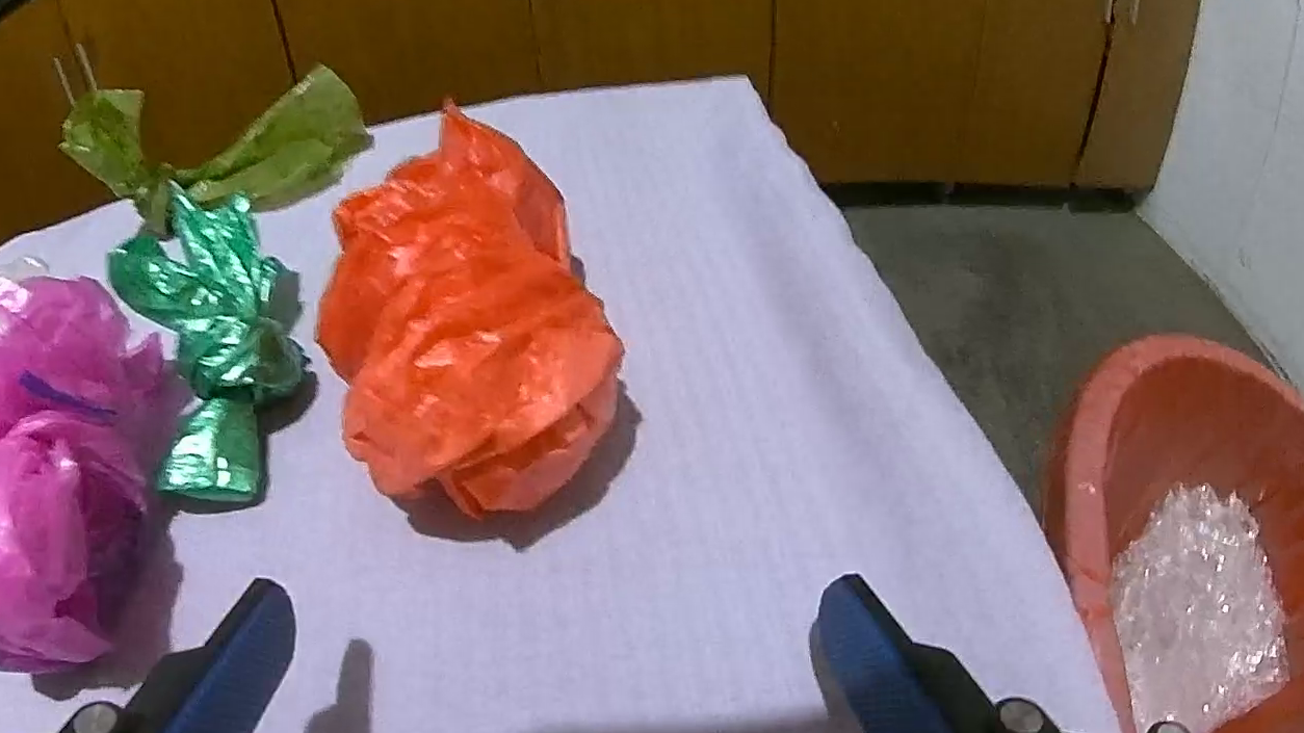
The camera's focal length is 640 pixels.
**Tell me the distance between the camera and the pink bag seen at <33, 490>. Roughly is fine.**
around 103 millimeters

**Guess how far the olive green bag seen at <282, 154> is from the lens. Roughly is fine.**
around 275 millimeters

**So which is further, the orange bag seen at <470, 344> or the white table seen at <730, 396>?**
the white table

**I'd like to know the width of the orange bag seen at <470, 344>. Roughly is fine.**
around 61 millimeters

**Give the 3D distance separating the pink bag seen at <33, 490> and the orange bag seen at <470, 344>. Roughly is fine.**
around 103 millimeters

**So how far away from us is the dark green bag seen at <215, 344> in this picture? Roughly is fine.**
around 163 millimeters

